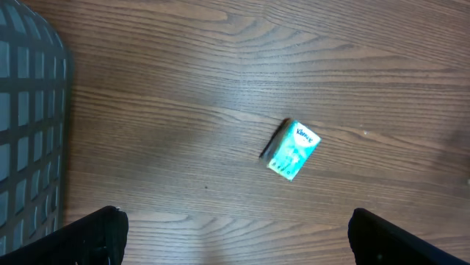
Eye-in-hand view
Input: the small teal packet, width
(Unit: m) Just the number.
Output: 0.055
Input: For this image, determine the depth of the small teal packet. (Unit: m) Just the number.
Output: 0.324
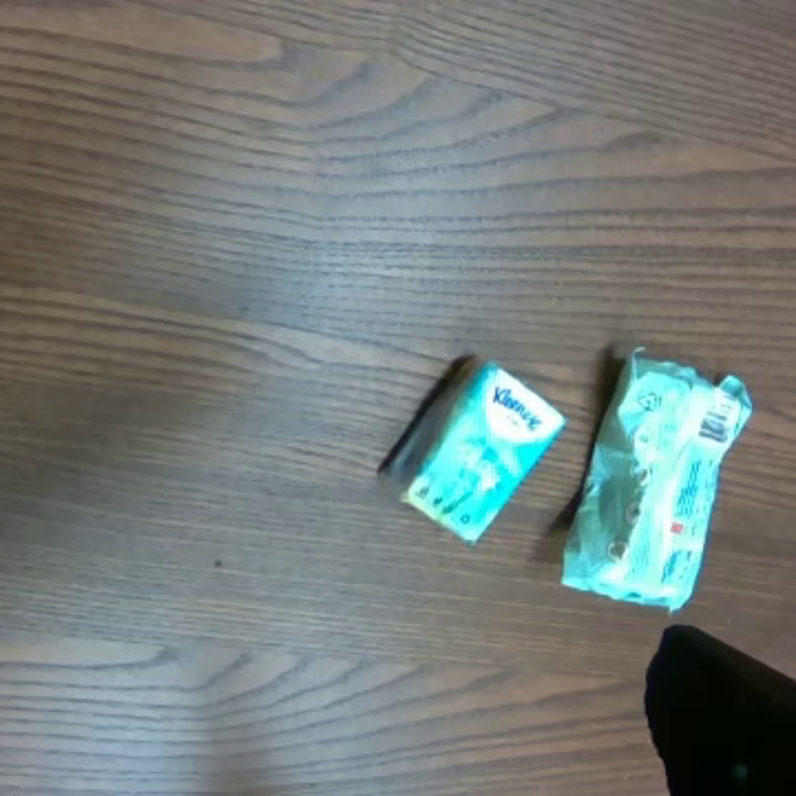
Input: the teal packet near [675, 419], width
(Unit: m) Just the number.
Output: 0.061
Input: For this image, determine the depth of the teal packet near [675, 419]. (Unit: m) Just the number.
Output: 0.343
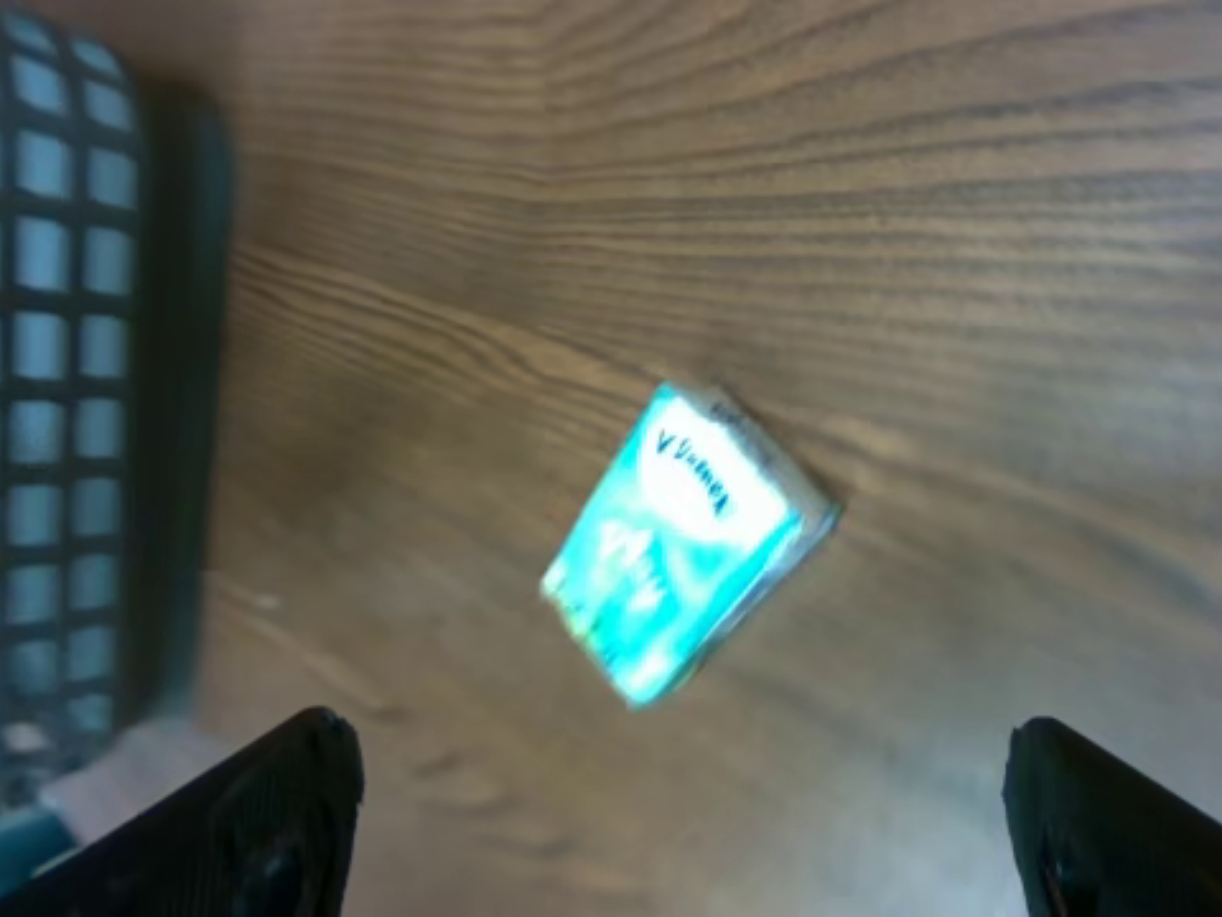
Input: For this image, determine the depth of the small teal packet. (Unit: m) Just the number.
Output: 0.203
